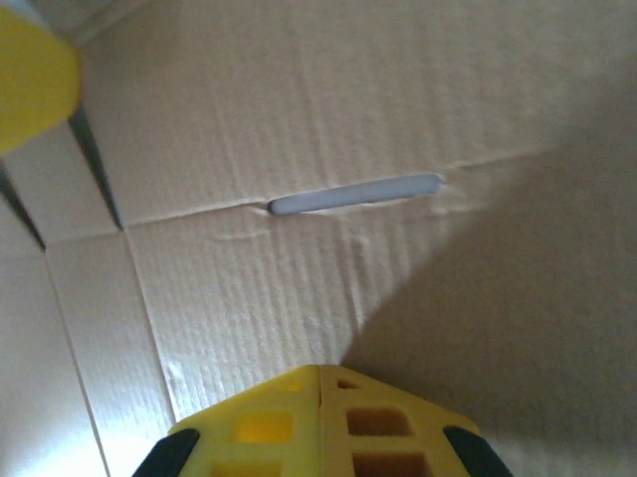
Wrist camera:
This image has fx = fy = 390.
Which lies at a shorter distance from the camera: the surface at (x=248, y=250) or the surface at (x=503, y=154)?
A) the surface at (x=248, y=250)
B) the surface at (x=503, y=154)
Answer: B
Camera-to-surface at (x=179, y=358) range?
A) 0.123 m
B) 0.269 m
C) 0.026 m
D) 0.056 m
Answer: A
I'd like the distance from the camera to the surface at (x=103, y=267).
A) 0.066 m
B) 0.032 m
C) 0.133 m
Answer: C
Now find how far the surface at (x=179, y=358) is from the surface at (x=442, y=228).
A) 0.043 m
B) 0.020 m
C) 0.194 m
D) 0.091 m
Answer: D
